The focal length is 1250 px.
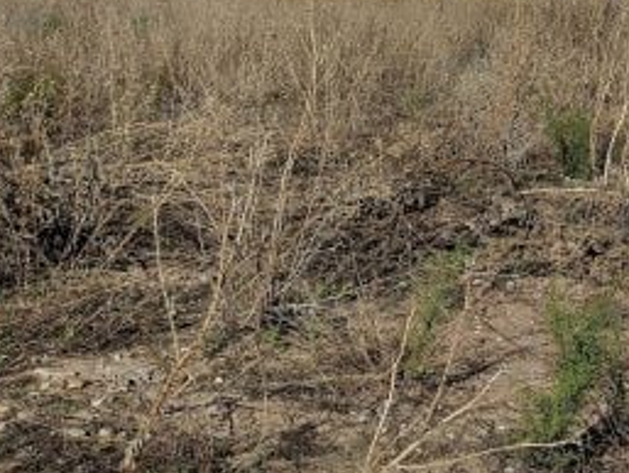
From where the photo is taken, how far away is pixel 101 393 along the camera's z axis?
4221 millimetres

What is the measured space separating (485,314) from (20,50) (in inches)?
195

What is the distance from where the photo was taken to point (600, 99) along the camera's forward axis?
20.6ft

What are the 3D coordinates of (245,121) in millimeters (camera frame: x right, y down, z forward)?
(-368, -634, 7006)

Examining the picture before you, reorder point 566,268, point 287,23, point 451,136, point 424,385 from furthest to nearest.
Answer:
point 287,23 > point 451,136 > point 566,268 > point 424,385

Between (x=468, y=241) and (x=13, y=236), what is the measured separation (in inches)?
78.9

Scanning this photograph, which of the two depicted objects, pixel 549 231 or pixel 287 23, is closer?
pixel 549 231

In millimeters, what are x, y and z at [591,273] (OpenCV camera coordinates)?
(1215, 164, 5419)

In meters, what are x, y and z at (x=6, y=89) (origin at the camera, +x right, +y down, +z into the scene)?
(-1.56, -0.75, 6.69)

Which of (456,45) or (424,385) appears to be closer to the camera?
(424,385)

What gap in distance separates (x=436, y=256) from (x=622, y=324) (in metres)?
1.07

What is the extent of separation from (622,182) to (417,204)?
45.1 inches

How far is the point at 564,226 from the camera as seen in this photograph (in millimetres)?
5724

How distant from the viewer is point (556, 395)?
360 centimetres

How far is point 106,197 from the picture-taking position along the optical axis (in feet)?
19.3

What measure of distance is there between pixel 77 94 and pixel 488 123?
2.42m

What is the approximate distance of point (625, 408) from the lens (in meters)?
3.88

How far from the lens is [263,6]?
12.7 metres

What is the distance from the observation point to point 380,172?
6368 mm

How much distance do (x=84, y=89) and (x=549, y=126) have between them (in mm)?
2750

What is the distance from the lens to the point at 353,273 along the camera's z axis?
5404mm

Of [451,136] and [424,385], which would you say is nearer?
[424,385]

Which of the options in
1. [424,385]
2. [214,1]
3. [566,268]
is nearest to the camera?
[424,385]
